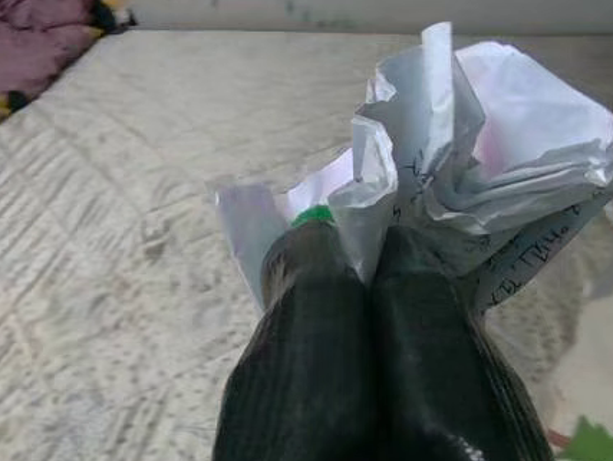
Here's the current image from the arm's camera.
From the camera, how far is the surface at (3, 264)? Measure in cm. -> ~69.5 cm
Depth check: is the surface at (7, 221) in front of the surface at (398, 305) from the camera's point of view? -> no
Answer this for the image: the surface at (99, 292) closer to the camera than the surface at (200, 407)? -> no
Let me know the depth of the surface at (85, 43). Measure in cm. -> ~129.7 cm
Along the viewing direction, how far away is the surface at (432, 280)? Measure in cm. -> ~7.1 cm
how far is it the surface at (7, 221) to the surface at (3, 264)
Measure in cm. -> ~9.6 cm
